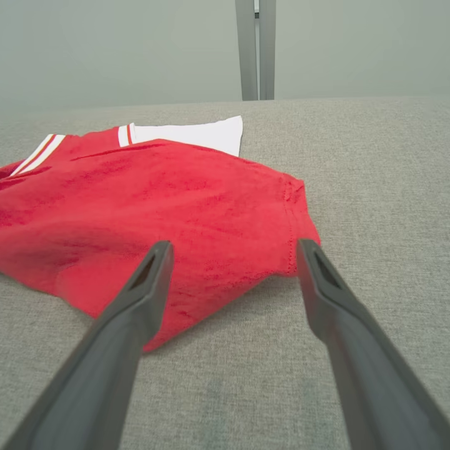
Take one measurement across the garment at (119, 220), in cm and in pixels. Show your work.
Physical size ≈ 12.3 cm
Edges: (80, 309), (156, 139)
Size in the image = √((156 - 80)² + (309 - 139)²) = 186 px
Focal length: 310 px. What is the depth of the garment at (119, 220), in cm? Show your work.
Depth = focal length × physical size / size in the image = 310 × 12.3 / 186 = 20.5 cm
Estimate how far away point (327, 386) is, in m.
0.156
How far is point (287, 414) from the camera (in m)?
0.151
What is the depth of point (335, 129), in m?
0.326
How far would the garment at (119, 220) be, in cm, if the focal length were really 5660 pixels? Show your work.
Depth = focal length × physical size / size in the image = 5660 × 12.3 / 186 = 374.3 cm
